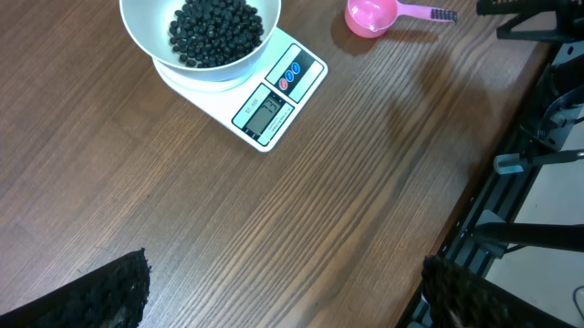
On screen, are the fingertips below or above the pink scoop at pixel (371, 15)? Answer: In the picture, the fingertips are below the pink scoop at pixel (371, 15).
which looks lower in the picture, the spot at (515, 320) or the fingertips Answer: The spot at (515, 320) is lower in the picture.
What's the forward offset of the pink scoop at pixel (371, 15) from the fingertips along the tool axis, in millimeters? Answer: Approximately 399 mm.
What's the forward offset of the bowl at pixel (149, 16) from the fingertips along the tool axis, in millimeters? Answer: Approximately 309 mm.
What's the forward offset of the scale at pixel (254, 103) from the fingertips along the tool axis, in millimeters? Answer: Approximately 305 mm.
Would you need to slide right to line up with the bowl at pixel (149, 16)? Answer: No.
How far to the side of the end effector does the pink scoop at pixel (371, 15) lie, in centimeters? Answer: It's 11.2 cm to the right.
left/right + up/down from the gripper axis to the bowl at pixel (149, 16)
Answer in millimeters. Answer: It's 166 mm to the left and 77 mm up in the gripper's frame.
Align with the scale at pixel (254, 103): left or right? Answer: The answer is left.
